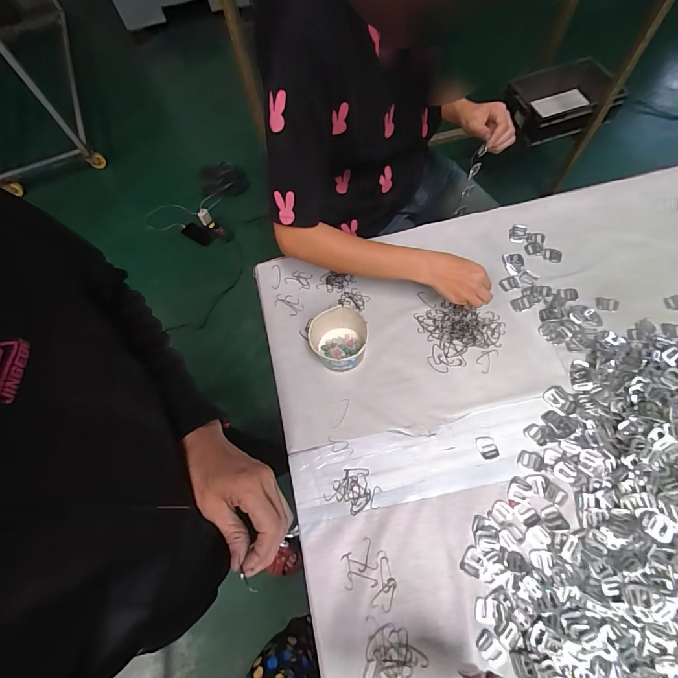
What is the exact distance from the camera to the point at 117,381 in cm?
27.2

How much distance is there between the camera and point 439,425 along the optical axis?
57.9 cm

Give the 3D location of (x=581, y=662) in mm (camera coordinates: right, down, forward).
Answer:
(291, 387, 445)

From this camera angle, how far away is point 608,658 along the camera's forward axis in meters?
0.438

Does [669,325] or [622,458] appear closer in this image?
[622,458]

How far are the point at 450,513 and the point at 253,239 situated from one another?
152.8 cm

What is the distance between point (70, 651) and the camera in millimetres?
227

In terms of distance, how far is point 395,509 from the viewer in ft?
1.747

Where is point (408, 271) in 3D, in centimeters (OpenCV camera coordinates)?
(11.0, -10.7, 59.2)

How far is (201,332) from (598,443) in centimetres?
144.8

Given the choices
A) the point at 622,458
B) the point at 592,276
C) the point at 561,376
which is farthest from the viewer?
the point at 592,276

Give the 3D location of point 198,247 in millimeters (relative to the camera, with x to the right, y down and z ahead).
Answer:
(-688, -444, 1810)

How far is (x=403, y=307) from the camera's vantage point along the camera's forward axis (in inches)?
26.32

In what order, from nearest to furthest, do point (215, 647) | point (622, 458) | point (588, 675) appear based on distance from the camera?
point (588, 675), point (622, 458), point (215, 647)

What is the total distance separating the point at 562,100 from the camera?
1709 millimetres

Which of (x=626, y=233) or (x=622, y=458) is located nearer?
(x=622, y=458)

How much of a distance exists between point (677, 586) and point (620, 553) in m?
0.060

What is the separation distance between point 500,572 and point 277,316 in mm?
513

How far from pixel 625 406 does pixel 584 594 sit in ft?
0.881

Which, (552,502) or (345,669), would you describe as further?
(552,502)

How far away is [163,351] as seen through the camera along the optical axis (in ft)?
1.254

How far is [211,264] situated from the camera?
1771 millimetres

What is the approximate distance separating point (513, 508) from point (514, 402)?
15.5 centimetres
